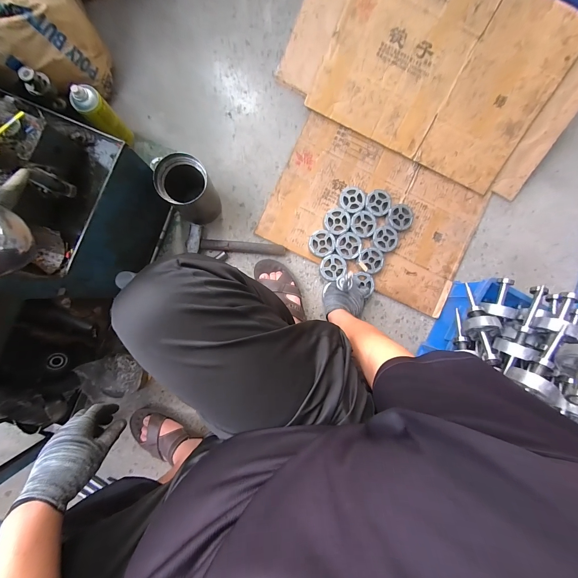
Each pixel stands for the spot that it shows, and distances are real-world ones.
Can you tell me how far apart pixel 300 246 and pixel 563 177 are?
2.889 ft

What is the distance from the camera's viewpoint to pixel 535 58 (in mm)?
687

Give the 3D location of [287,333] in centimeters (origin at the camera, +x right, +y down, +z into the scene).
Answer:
(-0.2, 6.1, 35.0)

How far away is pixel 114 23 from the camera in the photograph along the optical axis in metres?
0.758

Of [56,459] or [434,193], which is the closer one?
[56,459]

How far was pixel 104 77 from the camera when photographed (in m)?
0.702

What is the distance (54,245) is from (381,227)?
77.5cm

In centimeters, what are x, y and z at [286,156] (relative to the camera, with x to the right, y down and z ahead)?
(-0.7, -39.9, 78.1)

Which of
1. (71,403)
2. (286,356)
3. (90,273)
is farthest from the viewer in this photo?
(71,403)

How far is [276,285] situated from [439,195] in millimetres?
583

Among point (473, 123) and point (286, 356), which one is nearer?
point (286, 356)

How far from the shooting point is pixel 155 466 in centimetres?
74.5

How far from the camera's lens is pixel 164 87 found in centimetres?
76.3

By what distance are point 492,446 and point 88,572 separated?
50.7 cm

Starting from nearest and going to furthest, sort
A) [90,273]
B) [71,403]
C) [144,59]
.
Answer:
[90,273]
[71,403]
[144,59]

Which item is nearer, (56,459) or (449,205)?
(56,459)

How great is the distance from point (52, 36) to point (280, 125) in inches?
21.83

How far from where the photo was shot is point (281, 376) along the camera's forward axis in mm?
319

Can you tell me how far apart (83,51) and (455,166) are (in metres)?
1.052

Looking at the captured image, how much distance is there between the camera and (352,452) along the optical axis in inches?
8.01

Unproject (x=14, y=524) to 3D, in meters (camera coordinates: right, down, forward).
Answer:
(-0.334, 0.287, 0.315)

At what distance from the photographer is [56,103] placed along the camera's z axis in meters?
0.635

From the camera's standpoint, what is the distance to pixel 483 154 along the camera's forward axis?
766 millimetres
